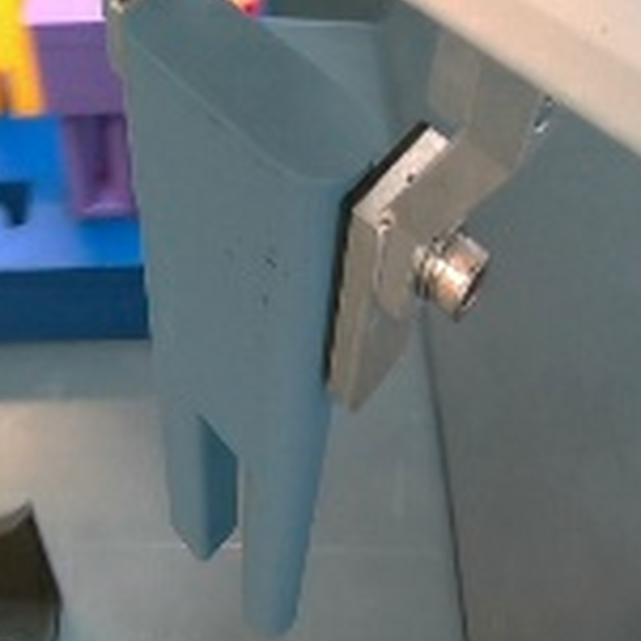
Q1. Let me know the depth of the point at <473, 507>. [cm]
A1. 36.3 centimeters

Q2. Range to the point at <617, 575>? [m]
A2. 0.300 meters

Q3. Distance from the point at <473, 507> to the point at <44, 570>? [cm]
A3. 22.2 centimeters

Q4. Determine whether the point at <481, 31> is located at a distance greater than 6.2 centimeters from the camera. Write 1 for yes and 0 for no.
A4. 1

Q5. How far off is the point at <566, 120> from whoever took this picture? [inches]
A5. 16.5 inches

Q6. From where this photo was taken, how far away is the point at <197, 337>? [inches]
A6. 6.0 inches

